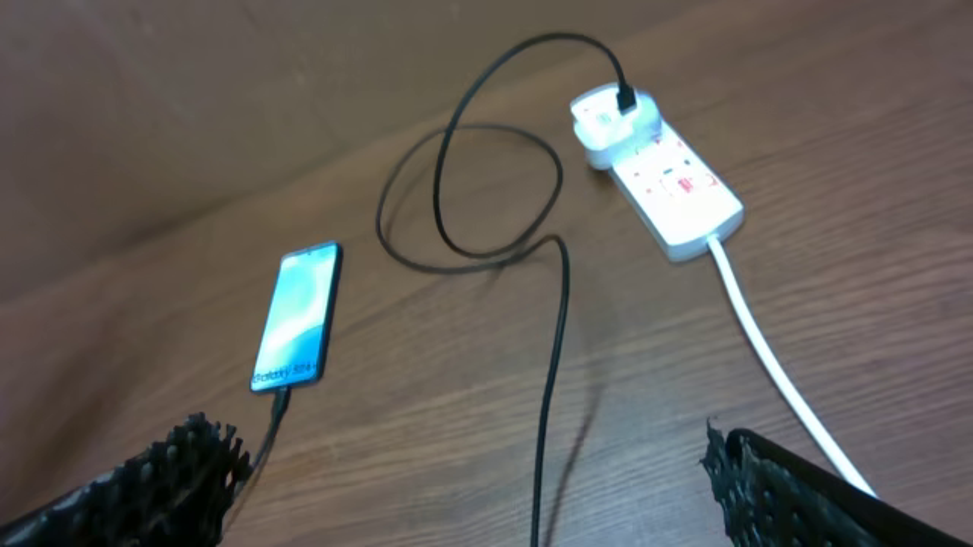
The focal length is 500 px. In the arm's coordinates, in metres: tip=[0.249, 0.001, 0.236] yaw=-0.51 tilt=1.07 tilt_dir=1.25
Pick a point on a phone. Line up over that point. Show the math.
Phone: at (292, 351)
Going straight down, the gripper lands: below the image
Error right in the image ≈ -0.273 m
Error up in the image ≈ 0.175 m
Image right, in the arm's axes = (cos(yaw), sin(yaw)) = (cos(-0.51), sin(-0.51)) = (0.873, -0.488)
Image up, in the arm's axes = (-sin(yaw), cos(yaw)) = (0.488, 0.873)
Move = error right · image right + error up · image up = -0.273 · (0.873, -0.488) + 0.175 · (0.488, 0.873) = (-0.153, 0.286) m
New position = tip + move = (0.249, 0.001) + (-0.153, 0.286) = (0.096, 0.287) m
Distance to move = √((-0.153)² + 0.286²) = 0.324 m
Lined up before moving (within 0.02 m)? 0.324 ≥ 0.02, so no
